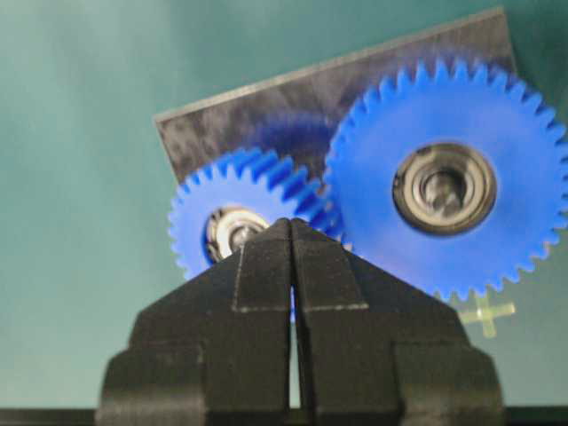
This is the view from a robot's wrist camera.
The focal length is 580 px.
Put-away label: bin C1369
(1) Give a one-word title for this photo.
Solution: Gears
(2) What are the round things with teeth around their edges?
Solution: Blue gears
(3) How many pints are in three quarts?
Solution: There are six pints in three quarts.
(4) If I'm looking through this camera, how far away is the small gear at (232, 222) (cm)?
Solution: 19.9
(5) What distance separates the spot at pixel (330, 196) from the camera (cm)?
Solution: 20.1
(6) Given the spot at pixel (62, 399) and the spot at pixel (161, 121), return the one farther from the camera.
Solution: spot at pixel (62, 399)
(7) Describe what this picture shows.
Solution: Two blue gears of different sizes sit side by side on a dark plate over a green surface, with black gripper fingers in front of them.
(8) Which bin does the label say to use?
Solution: The label says to use bin C1369.
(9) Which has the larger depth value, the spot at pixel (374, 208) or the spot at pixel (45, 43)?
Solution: spot at pixel (45, 43)
